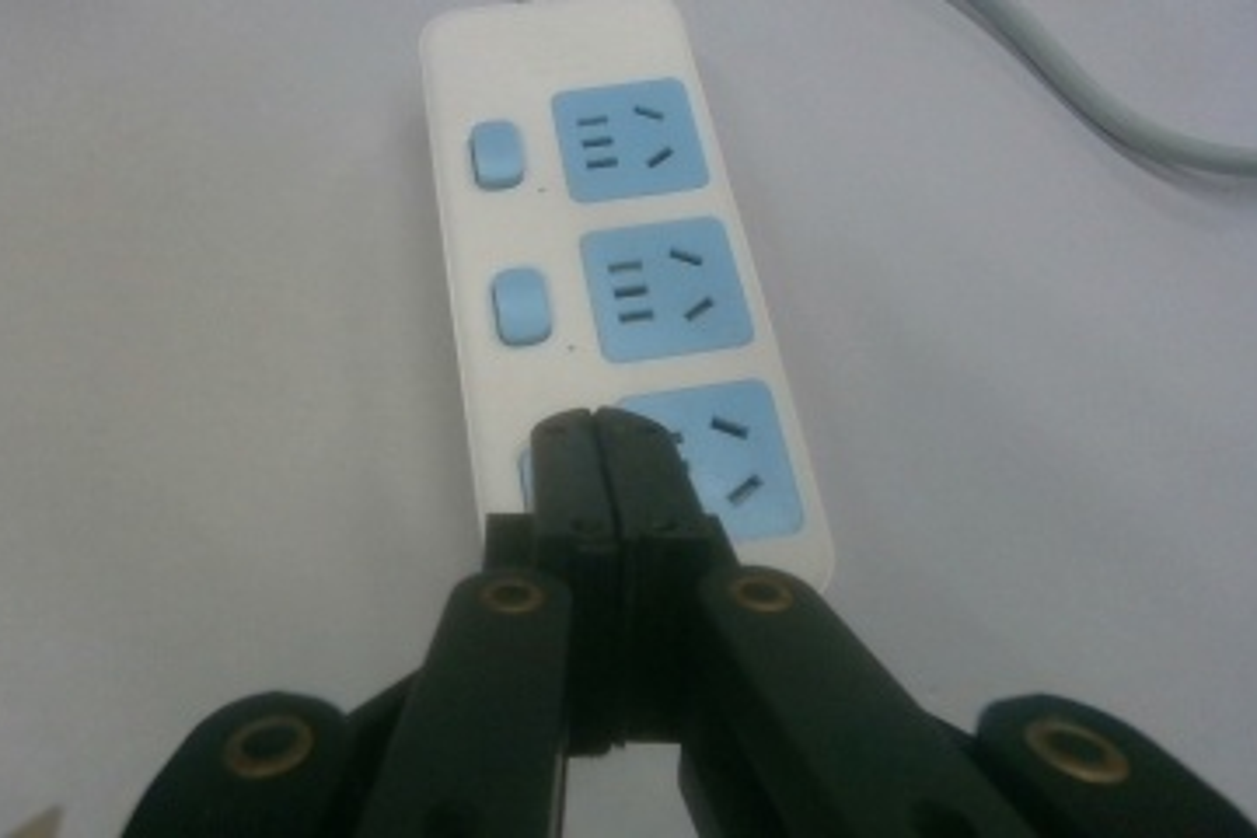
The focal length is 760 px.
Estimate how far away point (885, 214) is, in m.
0.21
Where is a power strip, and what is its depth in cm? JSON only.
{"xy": [605, 295], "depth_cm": 17.2}
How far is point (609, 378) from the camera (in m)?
0.17
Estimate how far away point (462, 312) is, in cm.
17.2
